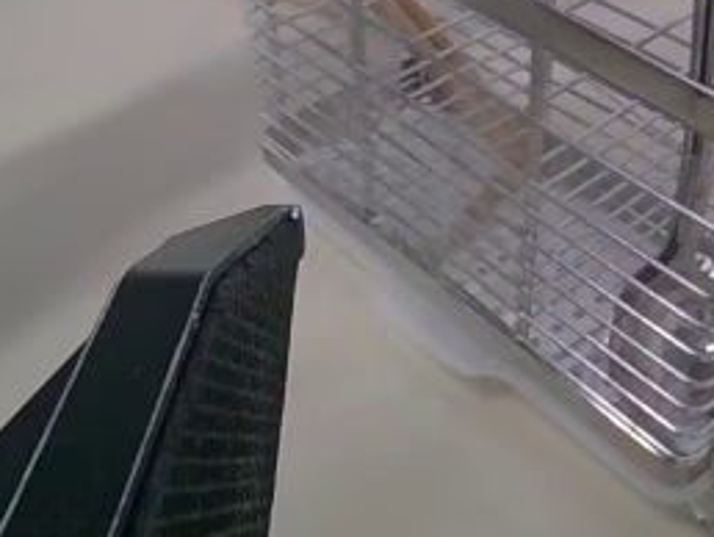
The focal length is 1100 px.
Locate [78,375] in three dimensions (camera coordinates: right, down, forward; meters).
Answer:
(-0.018, 0.007, 0.072)

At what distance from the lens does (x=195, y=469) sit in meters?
0.070

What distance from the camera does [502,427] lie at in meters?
0.326

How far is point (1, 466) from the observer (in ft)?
0.218

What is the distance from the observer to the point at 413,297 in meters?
0.362

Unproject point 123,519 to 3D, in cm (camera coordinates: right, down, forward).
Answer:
(-1.3, 1.4, 6.2)

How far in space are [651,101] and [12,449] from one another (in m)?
0.184

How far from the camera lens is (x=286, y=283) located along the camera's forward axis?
0.314 feet

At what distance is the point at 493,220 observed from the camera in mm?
315

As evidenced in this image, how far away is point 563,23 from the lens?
0.771ft

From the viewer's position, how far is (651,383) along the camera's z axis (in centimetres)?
28.5

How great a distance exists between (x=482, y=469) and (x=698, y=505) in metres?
0.061

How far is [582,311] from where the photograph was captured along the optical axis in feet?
1.039

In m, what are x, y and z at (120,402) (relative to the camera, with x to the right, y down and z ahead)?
(-0.014, 0.008, 0.069)
